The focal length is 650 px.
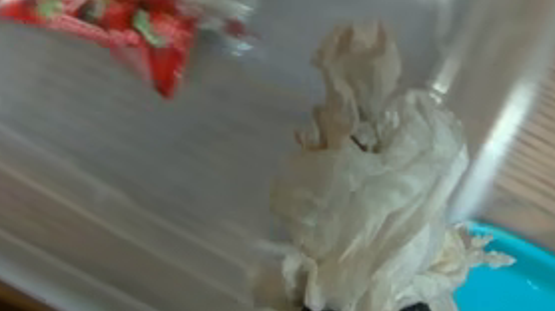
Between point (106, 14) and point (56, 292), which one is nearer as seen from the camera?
point (106, 14)

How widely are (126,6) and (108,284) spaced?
0.432 feet

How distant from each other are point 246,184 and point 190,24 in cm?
9.2

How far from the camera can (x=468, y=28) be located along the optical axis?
0.279 metres

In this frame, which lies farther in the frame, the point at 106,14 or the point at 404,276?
the point at 106,14

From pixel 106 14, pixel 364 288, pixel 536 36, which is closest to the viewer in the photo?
pixel 364 288

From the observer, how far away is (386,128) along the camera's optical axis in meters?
0.086

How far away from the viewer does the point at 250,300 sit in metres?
0.296

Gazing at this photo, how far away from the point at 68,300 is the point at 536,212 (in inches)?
8.23

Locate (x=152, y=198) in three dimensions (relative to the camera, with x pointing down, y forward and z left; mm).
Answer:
(18, 296, 53)

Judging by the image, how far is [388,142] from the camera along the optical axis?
0.086 m

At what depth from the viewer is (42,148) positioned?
30.0cm

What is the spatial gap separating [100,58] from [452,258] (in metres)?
0.230

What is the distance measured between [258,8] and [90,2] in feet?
0.262

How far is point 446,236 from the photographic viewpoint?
97 mm

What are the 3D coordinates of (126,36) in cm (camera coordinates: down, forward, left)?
(-4.1, 22.9, 5.1)

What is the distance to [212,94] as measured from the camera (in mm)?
292

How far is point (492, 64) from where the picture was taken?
27.8 cm

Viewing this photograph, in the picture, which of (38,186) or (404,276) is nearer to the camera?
(404,276)

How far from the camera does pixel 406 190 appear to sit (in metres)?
0.087

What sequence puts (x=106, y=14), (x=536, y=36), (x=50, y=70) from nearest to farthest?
1. (x=106, y=14)
2. (x=536, y=36)
3. (x=50, y=70)

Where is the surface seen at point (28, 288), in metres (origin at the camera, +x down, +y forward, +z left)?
(0.057, 0.305, 0.106)

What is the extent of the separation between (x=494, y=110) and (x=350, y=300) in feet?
0.702
